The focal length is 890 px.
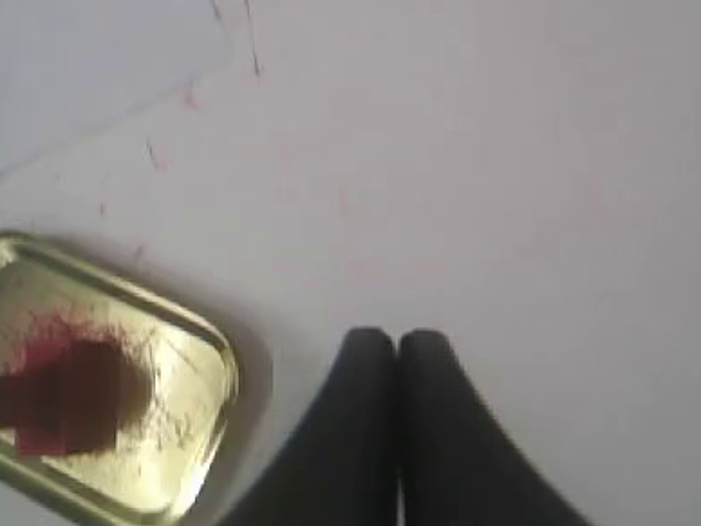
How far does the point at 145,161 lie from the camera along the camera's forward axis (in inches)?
13.60

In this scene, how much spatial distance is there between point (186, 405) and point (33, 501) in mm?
65

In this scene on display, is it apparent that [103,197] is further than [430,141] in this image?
Yes

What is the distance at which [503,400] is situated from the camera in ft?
0.961

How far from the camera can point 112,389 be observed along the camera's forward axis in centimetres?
32.8

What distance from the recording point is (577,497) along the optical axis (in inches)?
11.11

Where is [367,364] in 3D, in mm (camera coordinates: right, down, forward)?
(2, 12, 106)

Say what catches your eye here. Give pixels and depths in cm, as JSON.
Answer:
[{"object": "white paper", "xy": [35, 24], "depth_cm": 37.0}, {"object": "red stamp", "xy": [35, 403], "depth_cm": 30.3}]

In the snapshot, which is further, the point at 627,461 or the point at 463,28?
the point at 463,28

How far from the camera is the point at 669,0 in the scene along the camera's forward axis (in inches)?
11.68

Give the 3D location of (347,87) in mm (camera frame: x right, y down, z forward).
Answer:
(-1, -65, 326)

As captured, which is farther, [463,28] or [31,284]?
[31,284]

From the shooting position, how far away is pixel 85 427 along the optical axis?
0.318 meters

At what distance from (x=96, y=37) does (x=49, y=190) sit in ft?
0.213

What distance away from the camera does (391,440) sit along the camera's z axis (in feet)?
0.330

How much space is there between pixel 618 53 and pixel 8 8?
0.250 m

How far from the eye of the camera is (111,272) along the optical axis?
1.107 ft

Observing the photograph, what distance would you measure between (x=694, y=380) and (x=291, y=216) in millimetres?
146
